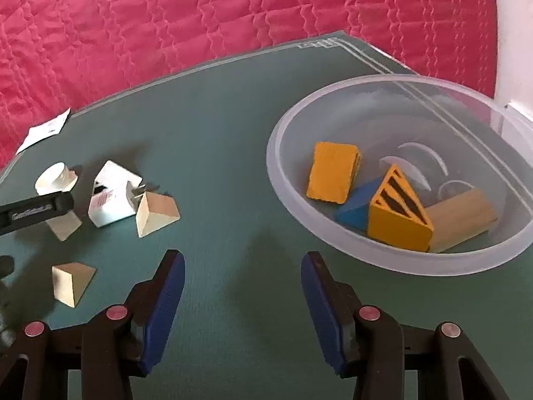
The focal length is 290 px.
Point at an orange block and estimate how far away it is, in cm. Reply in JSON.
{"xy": [335, 167], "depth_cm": 19.6}
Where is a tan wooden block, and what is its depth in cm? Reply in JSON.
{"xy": [72, 277], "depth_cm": 18.3}
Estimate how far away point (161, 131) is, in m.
0.363
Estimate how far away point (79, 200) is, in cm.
29.4
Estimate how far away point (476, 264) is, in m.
0.100
